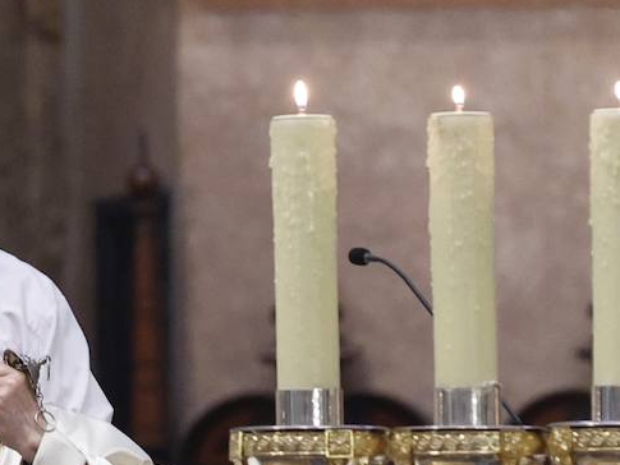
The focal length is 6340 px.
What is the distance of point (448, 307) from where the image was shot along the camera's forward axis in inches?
276

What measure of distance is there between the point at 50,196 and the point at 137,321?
190 centimetres

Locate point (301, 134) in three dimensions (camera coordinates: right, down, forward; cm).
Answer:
(-1, -11, 707)

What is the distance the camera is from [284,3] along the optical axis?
14544mm

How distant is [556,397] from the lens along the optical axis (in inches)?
557

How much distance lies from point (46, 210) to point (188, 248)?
186cm

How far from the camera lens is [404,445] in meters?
6.97

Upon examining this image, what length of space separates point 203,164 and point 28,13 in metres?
1.94

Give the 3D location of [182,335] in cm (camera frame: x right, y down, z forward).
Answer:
(-29, 23, 1447)

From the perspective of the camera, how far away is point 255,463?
6.99 metres

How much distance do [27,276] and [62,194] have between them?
632 centimetres

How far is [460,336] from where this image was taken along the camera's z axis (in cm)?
701

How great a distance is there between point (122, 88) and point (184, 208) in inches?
43.4

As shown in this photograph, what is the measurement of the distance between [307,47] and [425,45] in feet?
0.89

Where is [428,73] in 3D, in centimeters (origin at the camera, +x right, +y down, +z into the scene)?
(27, -36, 1451)

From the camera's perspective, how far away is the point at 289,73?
571 inches

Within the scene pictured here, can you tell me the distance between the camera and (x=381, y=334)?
569 inches

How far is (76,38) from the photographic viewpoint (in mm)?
16047
